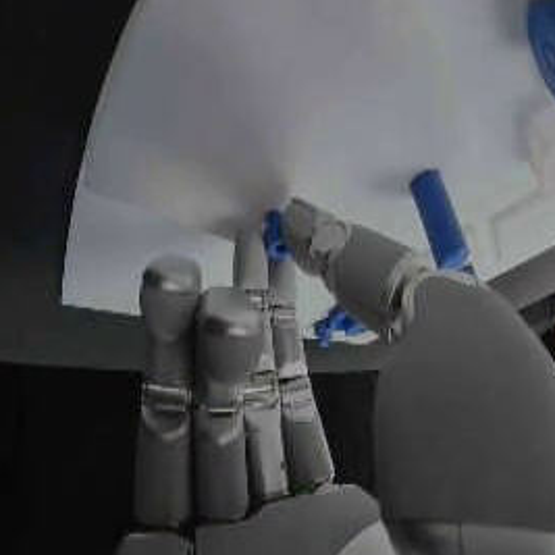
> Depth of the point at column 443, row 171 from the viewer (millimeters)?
132 mm.
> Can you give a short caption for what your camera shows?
Grey robotic hand pinching a small blue object
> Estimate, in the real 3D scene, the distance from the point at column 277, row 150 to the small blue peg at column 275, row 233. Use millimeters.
30 mm.
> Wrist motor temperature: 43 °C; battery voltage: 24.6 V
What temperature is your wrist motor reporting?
43 °C
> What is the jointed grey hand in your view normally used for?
It is used for grasping and handling objects.
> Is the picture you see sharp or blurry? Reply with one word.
Blurry
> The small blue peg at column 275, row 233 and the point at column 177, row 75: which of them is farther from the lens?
The small blue peg at column 275, row 233.
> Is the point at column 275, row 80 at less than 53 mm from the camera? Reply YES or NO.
NO.
